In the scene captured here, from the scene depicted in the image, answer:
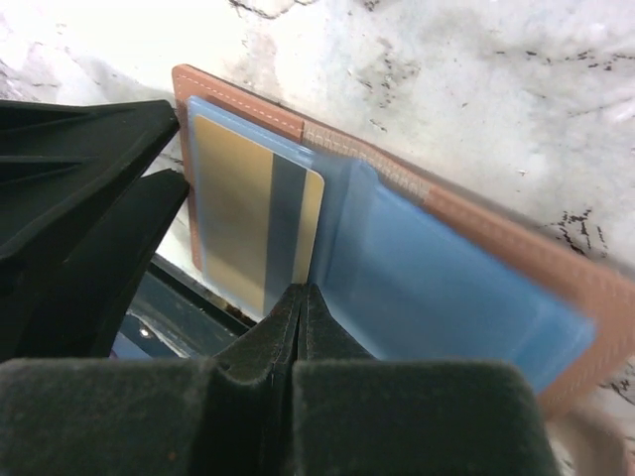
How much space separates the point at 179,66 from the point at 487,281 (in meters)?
0.123

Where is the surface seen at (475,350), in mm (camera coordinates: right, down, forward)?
(46, 32, 114)

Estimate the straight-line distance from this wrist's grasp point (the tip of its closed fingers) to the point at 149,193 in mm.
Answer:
77

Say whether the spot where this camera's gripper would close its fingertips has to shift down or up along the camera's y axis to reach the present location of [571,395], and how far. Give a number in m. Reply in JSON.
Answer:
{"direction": "down", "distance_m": 0.024}

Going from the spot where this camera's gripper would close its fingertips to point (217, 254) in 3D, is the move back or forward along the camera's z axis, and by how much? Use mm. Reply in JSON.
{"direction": "forward", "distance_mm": 26}

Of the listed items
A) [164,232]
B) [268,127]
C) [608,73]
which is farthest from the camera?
[164,232]

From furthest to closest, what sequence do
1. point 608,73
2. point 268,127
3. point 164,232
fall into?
point 164,232 > point 268,127 > point 608,73

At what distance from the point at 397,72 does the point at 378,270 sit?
57 mm

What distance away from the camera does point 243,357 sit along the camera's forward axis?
0.079 meters

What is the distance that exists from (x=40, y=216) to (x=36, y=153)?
3.2 centimetres

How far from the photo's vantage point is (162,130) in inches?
5.19

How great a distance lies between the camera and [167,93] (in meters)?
0.151

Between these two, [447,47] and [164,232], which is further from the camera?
[164,232]

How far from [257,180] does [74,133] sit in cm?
6.0

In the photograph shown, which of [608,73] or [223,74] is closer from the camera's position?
[608,73]

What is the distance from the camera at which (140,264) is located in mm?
145

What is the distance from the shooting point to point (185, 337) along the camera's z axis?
0.283 metres

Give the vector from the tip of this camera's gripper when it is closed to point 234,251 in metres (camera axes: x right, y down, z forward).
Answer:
(-0.030, -0.015, 0.015)

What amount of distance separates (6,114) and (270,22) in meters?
0.084

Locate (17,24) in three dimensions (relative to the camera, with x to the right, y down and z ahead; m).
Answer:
(-0.146, -0.104, 0.186)

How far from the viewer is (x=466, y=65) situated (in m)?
0.088

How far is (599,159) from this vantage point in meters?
0.083

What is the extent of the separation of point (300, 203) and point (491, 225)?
58 millimetres

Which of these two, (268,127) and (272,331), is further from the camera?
(268,127)

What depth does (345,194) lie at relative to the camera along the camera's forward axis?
11.8 centimetres

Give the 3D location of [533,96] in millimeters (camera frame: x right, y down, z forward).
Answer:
(46, -31, 83)

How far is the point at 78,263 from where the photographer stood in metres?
0.141
